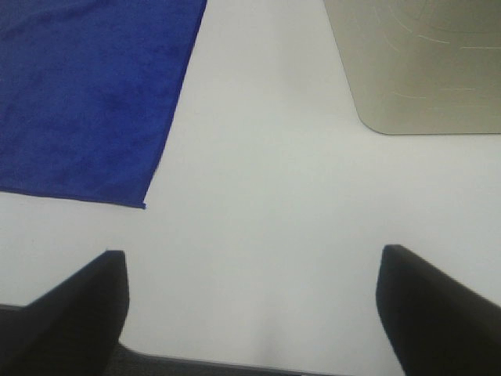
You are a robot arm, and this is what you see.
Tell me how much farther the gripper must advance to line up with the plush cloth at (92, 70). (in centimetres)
35.7 cm.
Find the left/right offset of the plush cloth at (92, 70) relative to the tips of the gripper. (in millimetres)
Left: 169 mm.
